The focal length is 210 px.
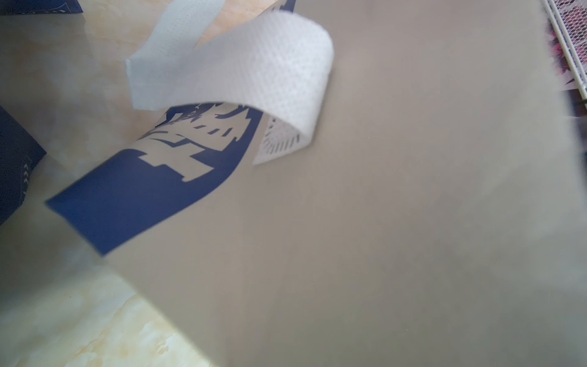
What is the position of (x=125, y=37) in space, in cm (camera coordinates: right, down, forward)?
(-18.7, -14.3, 22.5)

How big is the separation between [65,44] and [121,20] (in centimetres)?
6.2

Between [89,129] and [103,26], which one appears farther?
[103,26]

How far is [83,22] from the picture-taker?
0.207m

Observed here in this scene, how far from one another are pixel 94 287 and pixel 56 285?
0.071 feet

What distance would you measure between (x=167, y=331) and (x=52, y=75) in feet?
0.774

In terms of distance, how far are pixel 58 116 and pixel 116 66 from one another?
70 millimetres

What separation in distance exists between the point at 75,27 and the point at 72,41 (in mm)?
15

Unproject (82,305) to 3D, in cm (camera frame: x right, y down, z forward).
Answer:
(-16.3, 9.2, 15.6)

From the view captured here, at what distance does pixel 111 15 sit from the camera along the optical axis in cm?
22.4

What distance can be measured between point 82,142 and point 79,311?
0.129 meters

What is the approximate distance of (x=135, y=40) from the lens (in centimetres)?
23.0

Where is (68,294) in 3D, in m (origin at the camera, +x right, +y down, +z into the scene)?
(-0.171, 0.083, 0.154)

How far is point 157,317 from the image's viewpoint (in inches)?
6.98

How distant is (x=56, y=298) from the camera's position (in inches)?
5.92

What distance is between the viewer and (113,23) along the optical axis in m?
0.222

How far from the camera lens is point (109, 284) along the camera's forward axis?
16.7 centimetres

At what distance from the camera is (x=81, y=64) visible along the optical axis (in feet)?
0.645

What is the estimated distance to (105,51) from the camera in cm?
21.0
